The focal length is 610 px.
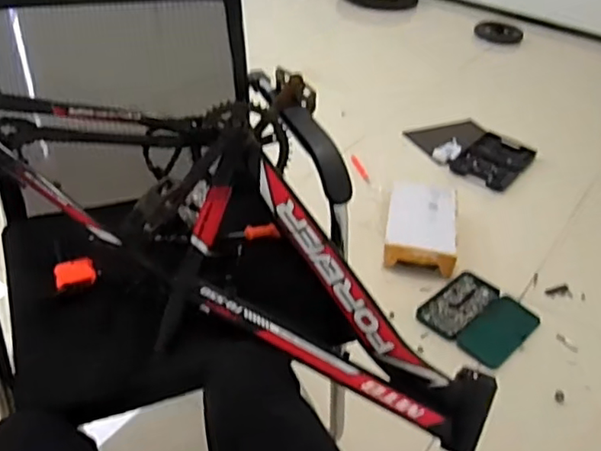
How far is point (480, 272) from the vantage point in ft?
5.545

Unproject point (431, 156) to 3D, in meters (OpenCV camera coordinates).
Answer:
(0.471, -0.250, 2.173)

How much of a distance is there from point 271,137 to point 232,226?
0.172 metres

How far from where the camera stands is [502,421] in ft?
4.089

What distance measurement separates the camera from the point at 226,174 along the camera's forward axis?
887mm

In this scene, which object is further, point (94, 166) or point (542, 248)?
point (542, 248)

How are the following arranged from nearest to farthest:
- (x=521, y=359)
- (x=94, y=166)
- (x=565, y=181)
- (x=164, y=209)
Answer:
1. (x=164, y=209)
2. (x=94, y=166)
3. (x=521, y=359)
4. (x=565, y=181)

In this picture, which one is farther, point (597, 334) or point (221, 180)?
point (597, 334)

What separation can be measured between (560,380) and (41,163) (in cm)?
118.8

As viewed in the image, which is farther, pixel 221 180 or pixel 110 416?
pixel 221 180

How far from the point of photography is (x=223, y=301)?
85.2 centimetres

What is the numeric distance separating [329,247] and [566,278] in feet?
3.560

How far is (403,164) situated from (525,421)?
1.044 meters

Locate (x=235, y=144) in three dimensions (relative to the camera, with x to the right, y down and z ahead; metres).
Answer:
(-0.092, -0.114, 0.858)

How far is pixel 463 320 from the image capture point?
5.062 feet

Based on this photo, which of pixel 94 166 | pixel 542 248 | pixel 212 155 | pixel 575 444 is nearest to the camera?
pixel 212 155

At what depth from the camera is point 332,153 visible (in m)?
0.917

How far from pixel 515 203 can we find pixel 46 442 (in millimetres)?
1652

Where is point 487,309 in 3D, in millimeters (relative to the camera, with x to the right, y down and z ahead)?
(490, 219, 1580)

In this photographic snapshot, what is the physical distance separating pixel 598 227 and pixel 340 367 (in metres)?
1.410

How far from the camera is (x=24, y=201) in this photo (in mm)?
1074

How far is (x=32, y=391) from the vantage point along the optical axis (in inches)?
31.28

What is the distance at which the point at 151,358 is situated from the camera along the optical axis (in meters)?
0.829
